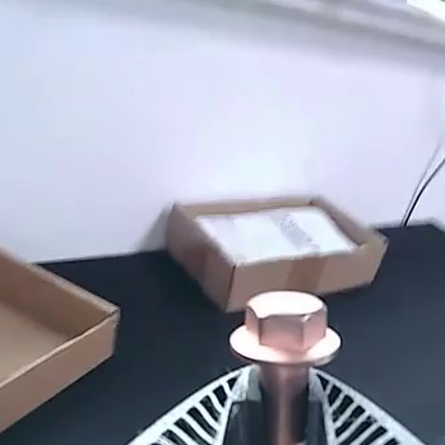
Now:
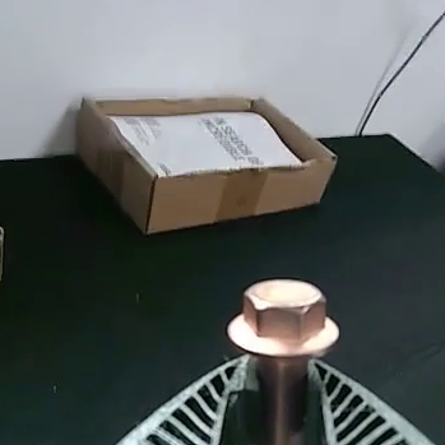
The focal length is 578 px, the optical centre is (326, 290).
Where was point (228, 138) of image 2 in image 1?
[293, 229]
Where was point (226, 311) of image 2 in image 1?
hidden
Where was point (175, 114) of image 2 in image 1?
[247, 212]
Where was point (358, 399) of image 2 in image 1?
on the gripper
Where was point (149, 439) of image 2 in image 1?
on the gripper
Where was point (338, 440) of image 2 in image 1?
on the gripper
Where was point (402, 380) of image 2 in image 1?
out of view
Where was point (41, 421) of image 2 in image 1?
out of view
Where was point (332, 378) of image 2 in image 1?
on the gripper
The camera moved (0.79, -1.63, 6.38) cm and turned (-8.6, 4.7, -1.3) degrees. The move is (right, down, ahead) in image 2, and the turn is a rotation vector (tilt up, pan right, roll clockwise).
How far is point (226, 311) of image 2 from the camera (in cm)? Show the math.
Same point in image 1: hidden, so can't triangulate
Estimated depth ≈ 44.0 cm
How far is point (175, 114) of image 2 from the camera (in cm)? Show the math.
Same point in image 1: (247, 212)
Lens distortion: small
Without the rotation = (247, 212) rotated by (8.6, -4.7, 1.3) degrees = (197, 117)
Disparity in x = 197 - 175 = 22 px
Pixels from centre = 197 - 326 = -129 px
Depth = (focal length * move right - pixels from centre * move ahead) / disparity = (578 * 0.79 - (-129) * 6.38) / 22 = (456.62 - (-823.02)) / 22 = 1279.64 / 22 = 58.2 cm
